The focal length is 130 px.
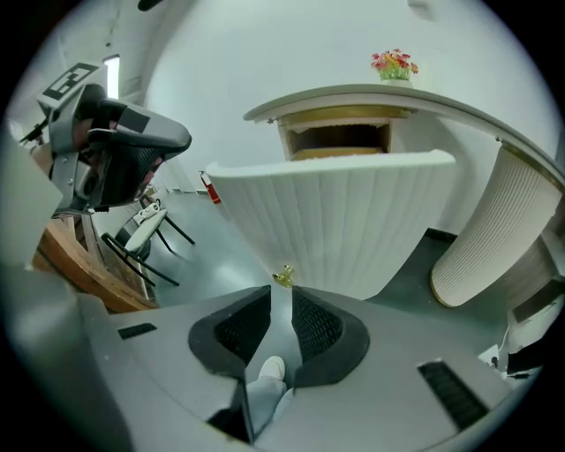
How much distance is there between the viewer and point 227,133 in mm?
1014

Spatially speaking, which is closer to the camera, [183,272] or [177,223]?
[183,272]

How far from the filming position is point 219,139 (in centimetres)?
110.1

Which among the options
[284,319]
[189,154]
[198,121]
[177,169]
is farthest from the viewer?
[177,169]

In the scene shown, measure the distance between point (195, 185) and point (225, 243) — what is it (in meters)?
1.756

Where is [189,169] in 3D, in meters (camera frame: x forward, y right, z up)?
(1.865, -1.541, 0.919)

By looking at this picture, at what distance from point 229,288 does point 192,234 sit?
2.967ft

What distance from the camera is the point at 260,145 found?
93.7cm

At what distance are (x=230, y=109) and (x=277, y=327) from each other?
4.735 feet

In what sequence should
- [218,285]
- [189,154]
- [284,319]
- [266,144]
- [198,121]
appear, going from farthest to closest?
[189,154] > [198,121] > [266,144] > [218,285] > [284,319]

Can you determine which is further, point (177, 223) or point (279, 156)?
point (177, 223)

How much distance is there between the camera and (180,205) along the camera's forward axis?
217.7 centimetres

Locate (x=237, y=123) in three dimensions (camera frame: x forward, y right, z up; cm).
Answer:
(88.9, -35.5, 80.8)

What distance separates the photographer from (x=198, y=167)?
167.1 centimetres

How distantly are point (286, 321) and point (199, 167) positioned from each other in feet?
6.744

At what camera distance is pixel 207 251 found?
1.067 meters

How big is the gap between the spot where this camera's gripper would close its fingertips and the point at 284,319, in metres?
0.551

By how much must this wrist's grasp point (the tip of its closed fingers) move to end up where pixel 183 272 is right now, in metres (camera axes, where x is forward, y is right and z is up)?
(0.835, -0.828, -0.349)

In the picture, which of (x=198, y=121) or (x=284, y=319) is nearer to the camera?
(x=284, y=319)

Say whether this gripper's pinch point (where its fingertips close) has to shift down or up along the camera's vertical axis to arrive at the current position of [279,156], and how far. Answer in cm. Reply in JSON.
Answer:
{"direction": "up", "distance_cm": 55.6}

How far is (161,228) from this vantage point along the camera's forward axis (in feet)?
5.508

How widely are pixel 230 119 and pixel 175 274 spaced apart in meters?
1.391

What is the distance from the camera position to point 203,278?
86.5 centimetres

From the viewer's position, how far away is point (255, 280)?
78.1cm

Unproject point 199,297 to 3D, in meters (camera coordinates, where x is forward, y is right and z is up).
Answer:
(0.757, -0.565, -0.491)

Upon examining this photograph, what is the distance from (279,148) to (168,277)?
1.265 metres
